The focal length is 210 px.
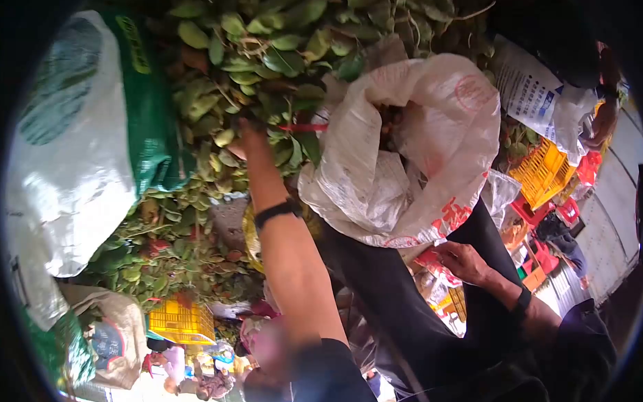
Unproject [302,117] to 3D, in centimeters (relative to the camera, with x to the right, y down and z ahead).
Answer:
(-4.1, -17.4, 42.0)

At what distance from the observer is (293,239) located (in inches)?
10.37

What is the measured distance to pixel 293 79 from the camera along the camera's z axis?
334 millimetres

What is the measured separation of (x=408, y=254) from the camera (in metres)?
1.276

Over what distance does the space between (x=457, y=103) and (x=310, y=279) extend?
0.360 m

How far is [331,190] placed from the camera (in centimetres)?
34.0

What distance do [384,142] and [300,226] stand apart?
29.2 cm

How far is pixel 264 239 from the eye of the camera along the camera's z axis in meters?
0.252

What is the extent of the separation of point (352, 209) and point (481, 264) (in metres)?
0.272

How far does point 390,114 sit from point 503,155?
520 millimetres

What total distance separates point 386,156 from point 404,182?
2.32 inches

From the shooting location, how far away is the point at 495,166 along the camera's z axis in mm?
582

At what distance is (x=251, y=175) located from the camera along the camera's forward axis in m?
0.325

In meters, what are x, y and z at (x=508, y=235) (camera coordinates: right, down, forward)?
(2.073, 0.348, 1.650)

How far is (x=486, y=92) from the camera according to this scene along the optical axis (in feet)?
0.741

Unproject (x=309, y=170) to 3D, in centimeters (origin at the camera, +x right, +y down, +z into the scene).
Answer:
(-2.5, -6.3, 43.4)

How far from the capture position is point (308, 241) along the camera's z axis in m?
0.275
